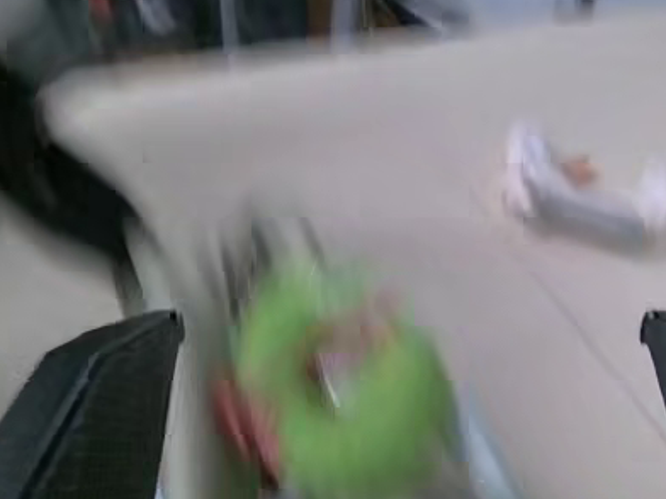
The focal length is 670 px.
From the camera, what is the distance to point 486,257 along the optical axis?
0.45 metres

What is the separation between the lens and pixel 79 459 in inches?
2.59

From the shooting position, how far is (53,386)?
0.236ft

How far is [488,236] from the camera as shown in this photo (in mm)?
470

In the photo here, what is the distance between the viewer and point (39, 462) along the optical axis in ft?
0.20

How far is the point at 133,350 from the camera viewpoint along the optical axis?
8.3 centimetres

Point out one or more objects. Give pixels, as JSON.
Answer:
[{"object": "keychain", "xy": [335, 384]}]

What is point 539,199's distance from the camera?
0.48m
